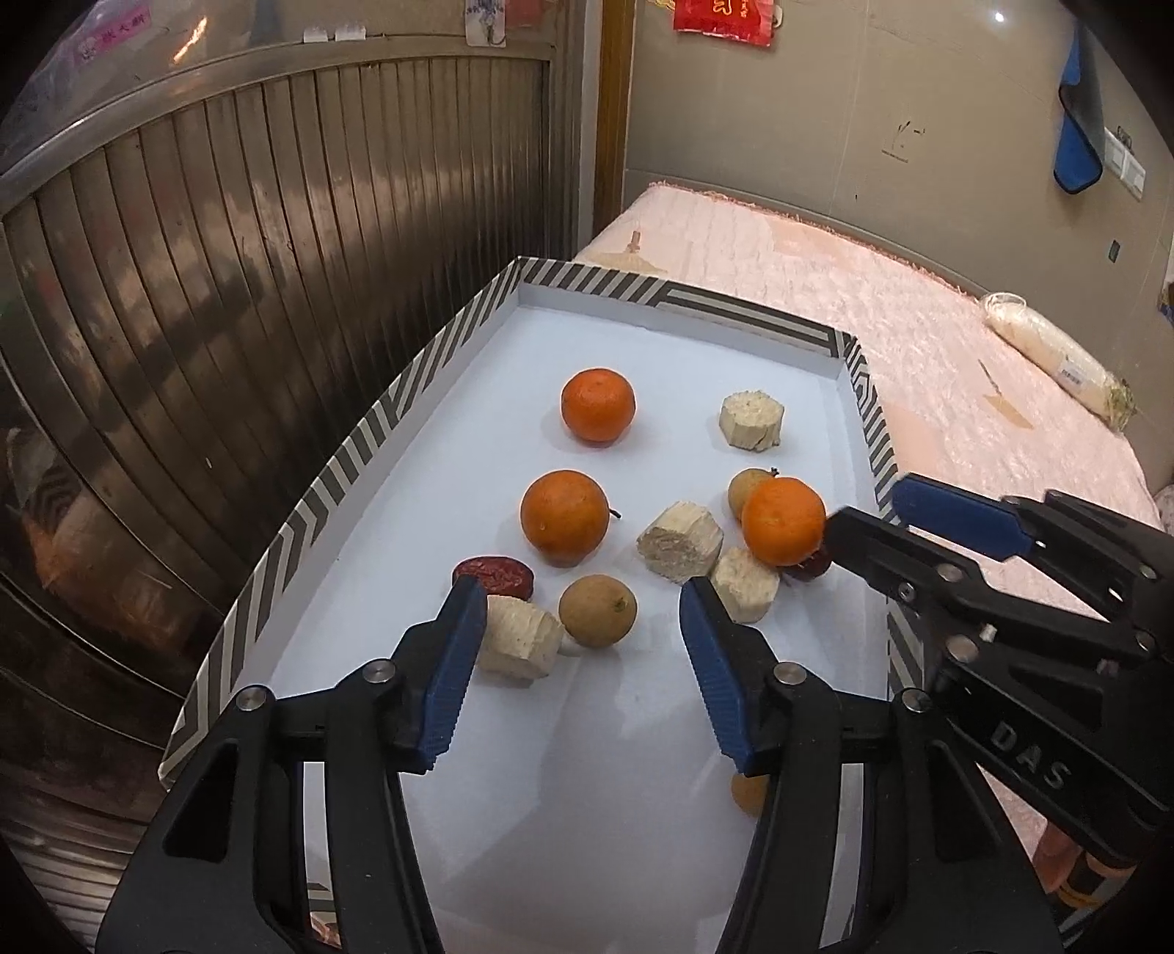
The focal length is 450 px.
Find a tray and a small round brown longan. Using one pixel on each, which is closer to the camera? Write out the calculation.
Tray: pixel (577, 820), depth ≈ 11.1 cm
Small round brown longan: pixel (596, 607), depth ≈ 13.6 cm
Comparison: 11.1 < 13.6
Closer to the camera: tray
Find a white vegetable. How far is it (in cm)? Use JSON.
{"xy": [679, 544], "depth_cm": 15.2}
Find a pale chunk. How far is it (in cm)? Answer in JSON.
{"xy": [752, 415], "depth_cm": 20.3}
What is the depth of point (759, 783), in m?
0.105
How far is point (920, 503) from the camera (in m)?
0.126
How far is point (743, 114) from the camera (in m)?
0.524
